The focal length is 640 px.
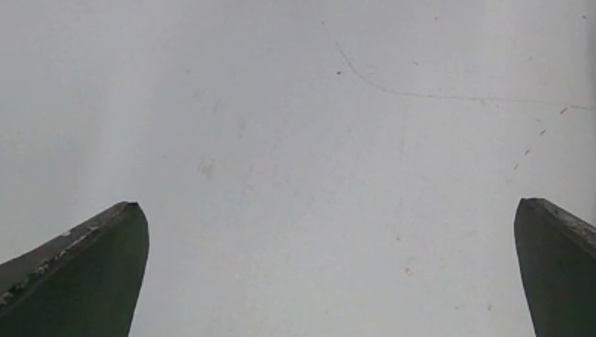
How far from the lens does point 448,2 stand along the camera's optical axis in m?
0.387

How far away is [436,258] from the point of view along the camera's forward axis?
1.118 ft

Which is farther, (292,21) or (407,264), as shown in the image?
(292,21)

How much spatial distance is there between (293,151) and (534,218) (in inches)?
9.27

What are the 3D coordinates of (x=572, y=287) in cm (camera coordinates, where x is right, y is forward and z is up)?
(4.9, 11.2, -2.1)

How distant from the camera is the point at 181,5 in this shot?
15.50 inches

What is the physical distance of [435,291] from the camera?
33.6 centimetres

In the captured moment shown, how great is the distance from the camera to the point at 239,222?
0.351m

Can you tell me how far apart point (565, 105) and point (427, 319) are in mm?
148

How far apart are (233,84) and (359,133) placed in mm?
79

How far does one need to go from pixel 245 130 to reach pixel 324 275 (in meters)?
0.093

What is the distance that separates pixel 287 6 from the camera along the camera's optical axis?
39.0cm

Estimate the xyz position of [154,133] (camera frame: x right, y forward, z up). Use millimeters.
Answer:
(-80, 369, 20)

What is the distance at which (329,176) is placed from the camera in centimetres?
35.7

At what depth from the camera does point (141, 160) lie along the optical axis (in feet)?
1.196

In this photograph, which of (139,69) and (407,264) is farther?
(139,69)

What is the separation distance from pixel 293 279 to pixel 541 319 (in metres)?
0.218

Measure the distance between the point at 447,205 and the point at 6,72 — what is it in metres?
0.267

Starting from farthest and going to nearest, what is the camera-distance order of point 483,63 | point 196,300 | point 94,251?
1. point 483,63
2. point 196,300
3. point 94,251

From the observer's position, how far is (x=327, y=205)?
352 mm

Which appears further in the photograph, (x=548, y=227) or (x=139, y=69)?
(x=139, y=69)

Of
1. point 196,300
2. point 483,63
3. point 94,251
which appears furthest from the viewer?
point 483,63

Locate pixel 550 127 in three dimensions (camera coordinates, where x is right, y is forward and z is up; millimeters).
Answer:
(145, 360, 24)
